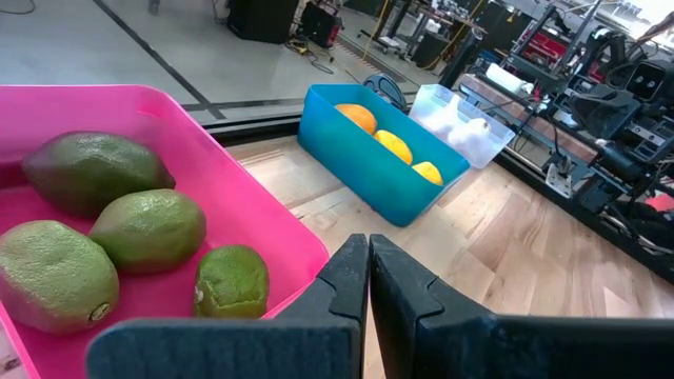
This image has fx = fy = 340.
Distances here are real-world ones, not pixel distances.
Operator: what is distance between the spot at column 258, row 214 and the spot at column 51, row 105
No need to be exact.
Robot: 14 cm
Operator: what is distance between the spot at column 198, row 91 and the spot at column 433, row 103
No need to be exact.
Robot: 199 cm
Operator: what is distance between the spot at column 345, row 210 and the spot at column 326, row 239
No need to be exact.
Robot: 5 cm
